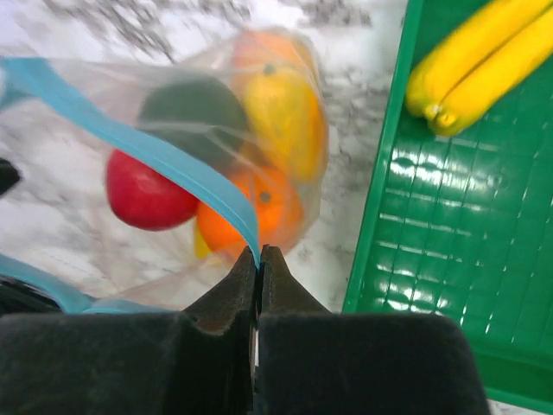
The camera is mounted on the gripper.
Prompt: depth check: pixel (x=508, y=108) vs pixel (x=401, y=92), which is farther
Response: pixel (x=508, y=108)

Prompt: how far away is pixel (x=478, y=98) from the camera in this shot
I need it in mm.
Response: 285

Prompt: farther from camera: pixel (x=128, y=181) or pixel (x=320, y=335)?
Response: pixel (x=128, y=181)

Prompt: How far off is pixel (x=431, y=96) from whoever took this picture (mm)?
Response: 268

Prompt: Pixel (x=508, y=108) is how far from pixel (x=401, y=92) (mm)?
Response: 125

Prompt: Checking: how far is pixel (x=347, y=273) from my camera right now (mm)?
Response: 353

